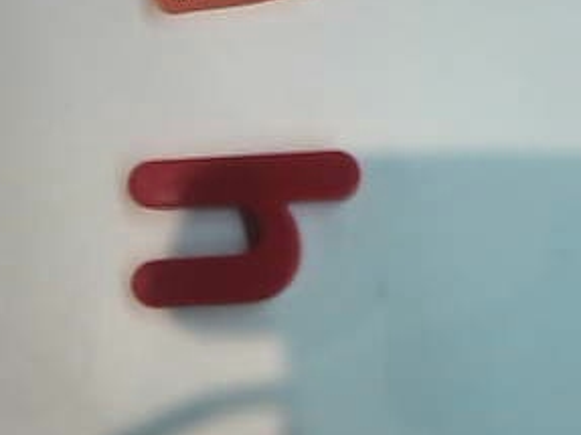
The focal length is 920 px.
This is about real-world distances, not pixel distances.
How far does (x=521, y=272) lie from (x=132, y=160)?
0.186 ft

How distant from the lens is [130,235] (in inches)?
5.14

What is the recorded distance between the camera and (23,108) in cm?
13.3

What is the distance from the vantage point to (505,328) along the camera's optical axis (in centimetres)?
12.5

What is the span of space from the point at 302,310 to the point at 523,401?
0.106 feet

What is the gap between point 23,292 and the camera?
0.430ft

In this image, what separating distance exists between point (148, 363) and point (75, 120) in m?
0.04

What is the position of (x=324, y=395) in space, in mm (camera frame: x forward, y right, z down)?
(127, 5, 25)

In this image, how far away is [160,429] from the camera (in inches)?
5.04

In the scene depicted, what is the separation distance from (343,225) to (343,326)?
0.046ft

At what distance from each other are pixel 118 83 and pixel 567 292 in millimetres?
69

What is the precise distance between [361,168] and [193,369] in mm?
37

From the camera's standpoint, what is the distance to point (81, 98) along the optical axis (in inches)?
5.23

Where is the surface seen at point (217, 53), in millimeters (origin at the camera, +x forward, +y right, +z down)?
(132, -10, -23)

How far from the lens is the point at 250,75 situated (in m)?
0.13

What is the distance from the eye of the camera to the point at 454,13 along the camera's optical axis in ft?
0.42

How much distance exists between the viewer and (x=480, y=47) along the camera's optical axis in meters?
0.13

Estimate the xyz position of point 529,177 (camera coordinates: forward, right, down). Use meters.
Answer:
(0.127, 0.033, -0.006)
